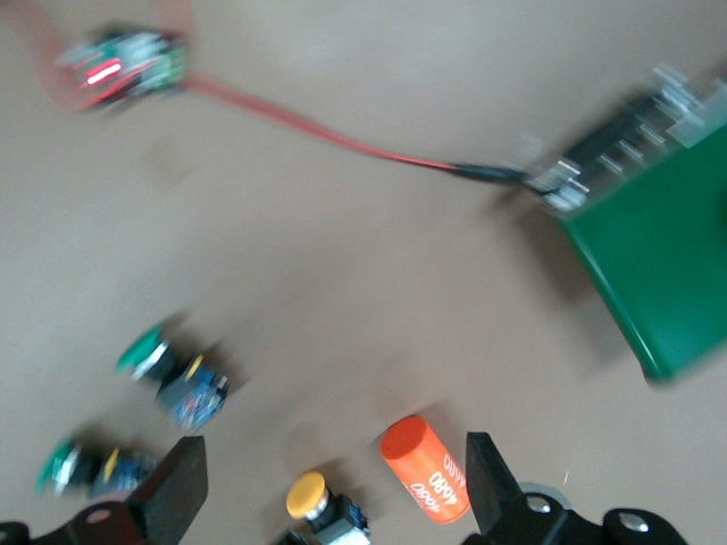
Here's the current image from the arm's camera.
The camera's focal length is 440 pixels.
To line the gripper up with the buttons at x=173, y=380, it needs to move 13.3 centimeters to the left.
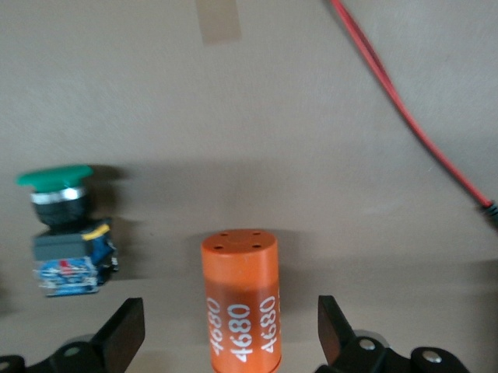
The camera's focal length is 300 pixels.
To line the gripper up with the green-capped button at x=64, y=233, it needs to move 10.0 centimeters to the left.
